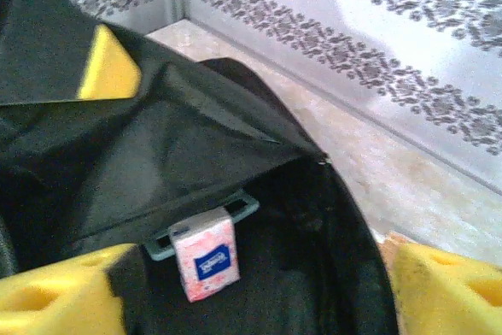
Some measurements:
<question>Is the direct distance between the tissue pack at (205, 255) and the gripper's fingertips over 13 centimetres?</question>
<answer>Yes.</answer>
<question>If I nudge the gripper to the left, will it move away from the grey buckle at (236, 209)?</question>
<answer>No.</answer>
